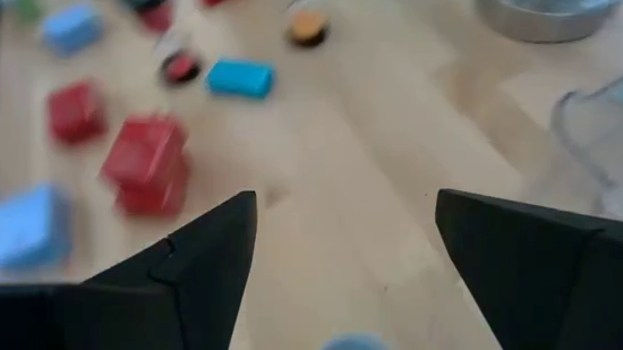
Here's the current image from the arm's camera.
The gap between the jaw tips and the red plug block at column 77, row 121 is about 13.1 in.
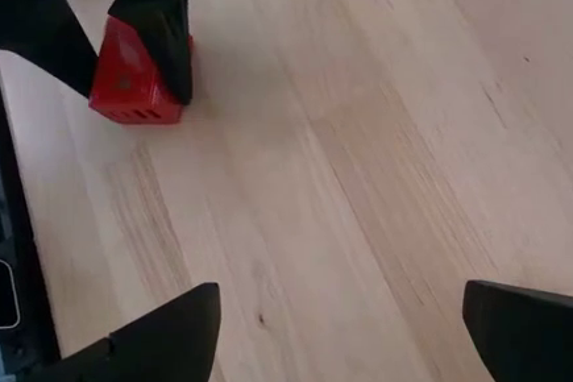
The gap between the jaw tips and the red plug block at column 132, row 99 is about 7.2 in.
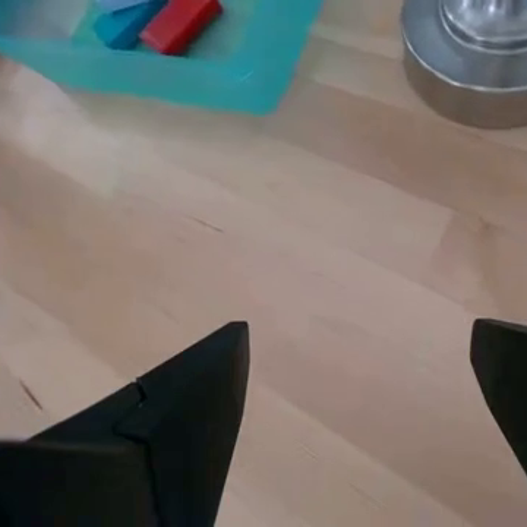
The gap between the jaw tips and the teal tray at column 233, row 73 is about 9.0 in.
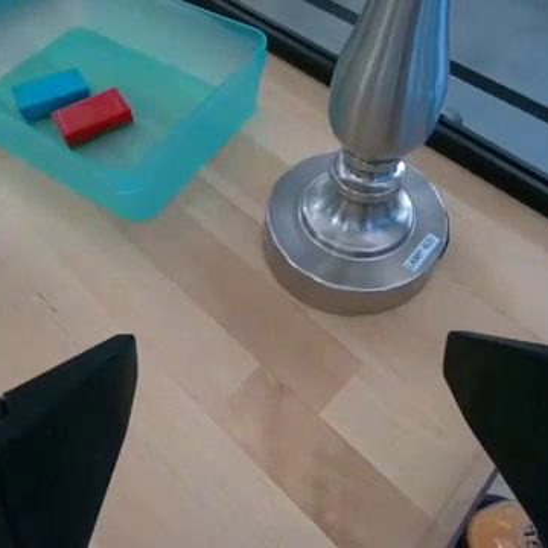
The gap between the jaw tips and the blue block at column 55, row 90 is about 16.7 in.
